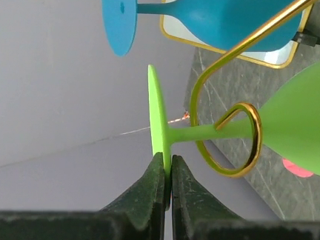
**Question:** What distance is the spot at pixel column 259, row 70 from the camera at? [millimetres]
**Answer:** ~489mm

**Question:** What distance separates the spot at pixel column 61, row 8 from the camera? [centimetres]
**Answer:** ~47.0cm

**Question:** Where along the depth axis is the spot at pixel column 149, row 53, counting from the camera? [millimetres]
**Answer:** ~599mm

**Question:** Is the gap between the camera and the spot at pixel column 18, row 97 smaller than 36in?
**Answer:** yes

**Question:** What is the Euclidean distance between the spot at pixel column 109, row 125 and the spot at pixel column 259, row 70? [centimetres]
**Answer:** ~34.8cm

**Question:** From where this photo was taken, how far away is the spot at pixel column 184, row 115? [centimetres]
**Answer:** ~76.3cm

